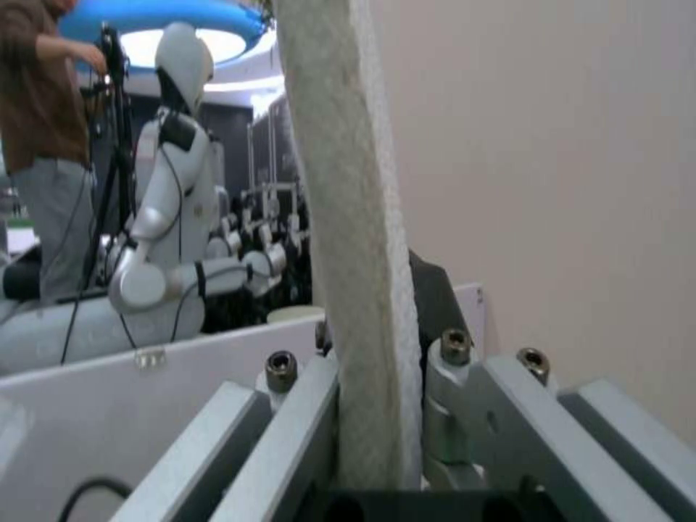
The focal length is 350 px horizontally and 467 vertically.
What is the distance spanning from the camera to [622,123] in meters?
0.72

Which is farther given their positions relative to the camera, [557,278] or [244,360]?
[557,278]

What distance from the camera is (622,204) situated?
2.388ft

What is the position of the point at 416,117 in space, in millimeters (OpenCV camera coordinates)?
(229, -368, 1207)

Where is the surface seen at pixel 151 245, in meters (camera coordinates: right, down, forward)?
(-0.540, -0.032, 0.952)

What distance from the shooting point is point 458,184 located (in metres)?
1.08

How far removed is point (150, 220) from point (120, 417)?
1.624ft

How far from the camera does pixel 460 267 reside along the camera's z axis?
1098 mm

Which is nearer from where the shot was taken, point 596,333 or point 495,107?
point 596,333

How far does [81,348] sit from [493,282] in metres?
1.20

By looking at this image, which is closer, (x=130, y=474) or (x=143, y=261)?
(x=130, y=474)

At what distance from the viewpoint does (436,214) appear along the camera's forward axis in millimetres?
1164

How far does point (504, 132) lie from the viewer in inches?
36.90

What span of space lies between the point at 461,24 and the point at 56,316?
1.35m

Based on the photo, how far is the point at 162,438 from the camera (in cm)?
58.7

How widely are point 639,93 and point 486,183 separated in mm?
367

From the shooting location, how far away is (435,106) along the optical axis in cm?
113.3

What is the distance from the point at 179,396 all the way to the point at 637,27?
1.00 meters

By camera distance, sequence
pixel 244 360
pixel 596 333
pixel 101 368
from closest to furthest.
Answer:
pixel 101 368 → pixel 244 360 → pixel 596 333

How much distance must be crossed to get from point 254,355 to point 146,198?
0.54 metres

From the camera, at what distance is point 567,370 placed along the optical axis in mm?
850

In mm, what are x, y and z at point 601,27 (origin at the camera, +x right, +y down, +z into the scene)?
(527, -368, 735)

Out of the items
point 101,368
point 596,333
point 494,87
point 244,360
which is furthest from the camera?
point 494,87
